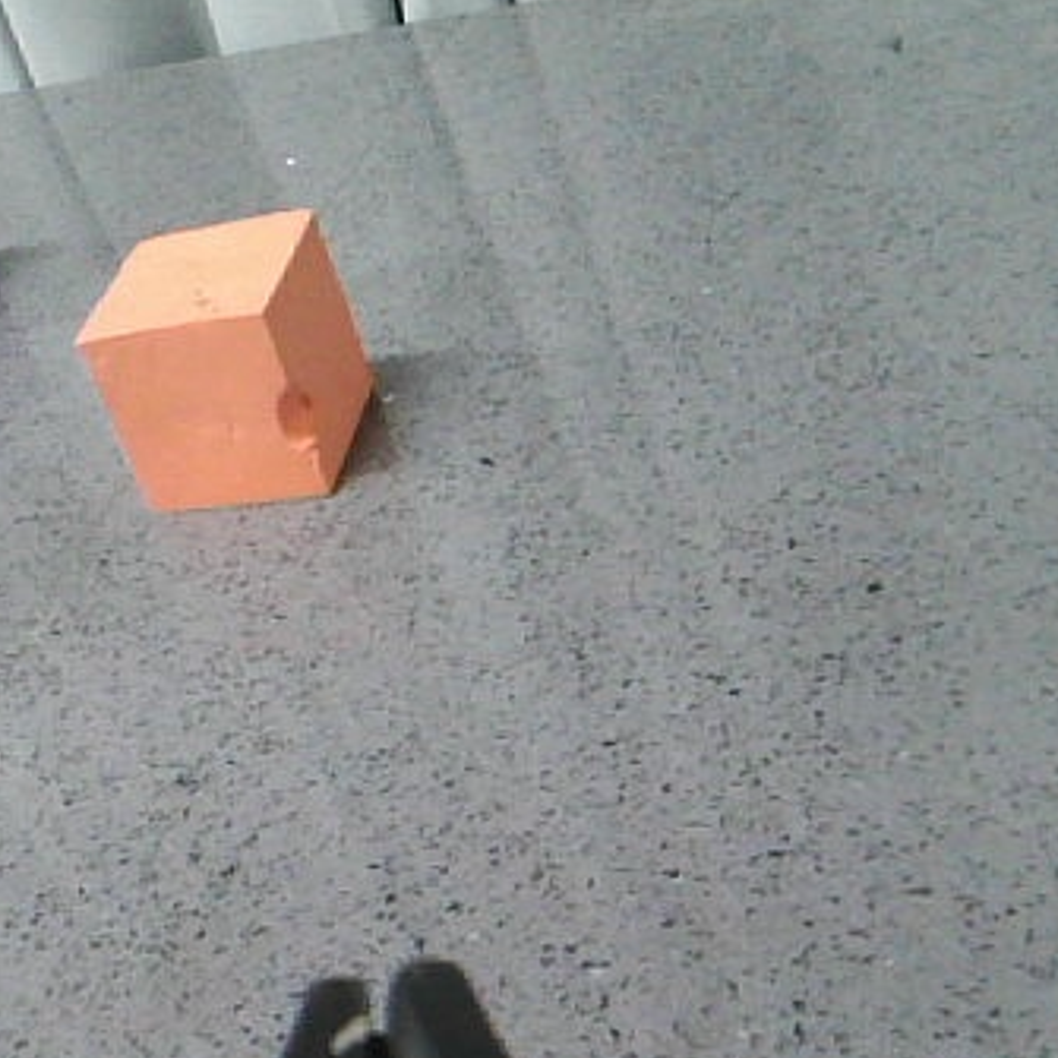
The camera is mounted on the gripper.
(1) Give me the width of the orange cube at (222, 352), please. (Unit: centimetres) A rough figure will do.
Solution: 8cm
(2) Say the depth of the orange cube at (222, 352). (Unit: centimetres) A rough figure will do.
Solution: 43cm
